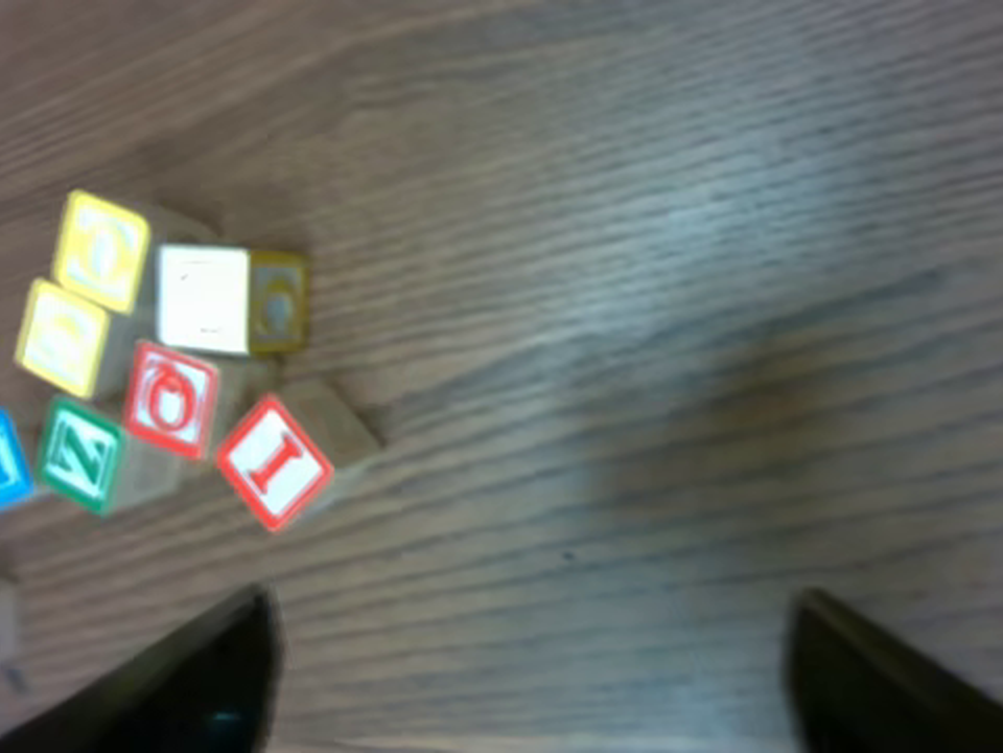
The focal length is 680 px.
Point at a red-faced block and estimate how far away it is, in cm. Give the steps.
Pixel: (299, 448)
Endpoints: (246, 500), (344, 402)
Size in the image = √((344 − 246)² + (500 − 402)²) = 139 px
Physical size ≈ 4.0 cm
Distance from the camera = focal length × physical size / size in the image = 680 × 4.0 / 139 = 19.6 cm
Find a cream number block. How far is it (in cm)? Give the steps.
Pixel: (230, 289)
Endpoints: (230, 354), (234, 247)
Size in the image = √((234 − 230)² + (354 − 247)²) = 107 px
Physical size ≈ 3.0 cm
Distance from the camera = focal length × physical size / size in the image = 680 × 3.0 / 107 = 19.1 cm
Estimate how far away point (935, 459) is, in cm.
17.3
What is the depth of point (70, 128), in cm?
23.9
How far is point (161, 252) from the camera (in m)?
0.197
